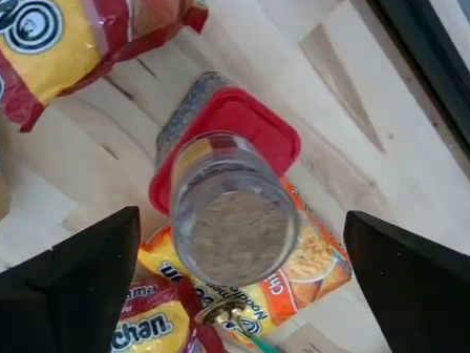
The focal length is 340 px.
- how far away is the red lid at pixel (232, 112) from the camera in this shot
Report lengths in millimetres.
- approx. 143 mm
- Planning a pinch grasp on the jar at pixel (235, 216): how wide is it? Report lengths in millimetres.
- approx. 36 mm
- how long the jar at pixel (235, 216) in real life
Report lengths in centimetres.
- approx. 5.8 cm
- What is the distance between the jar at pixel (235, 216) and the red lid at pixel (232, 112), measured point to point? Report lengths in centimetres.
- approx. 5.8 cm
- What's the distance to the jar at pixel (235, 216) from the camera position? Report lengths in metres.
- approx. 0.098 m
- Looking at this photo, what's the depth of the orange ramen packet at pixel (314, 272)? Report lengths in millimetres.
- approx. 242 mm
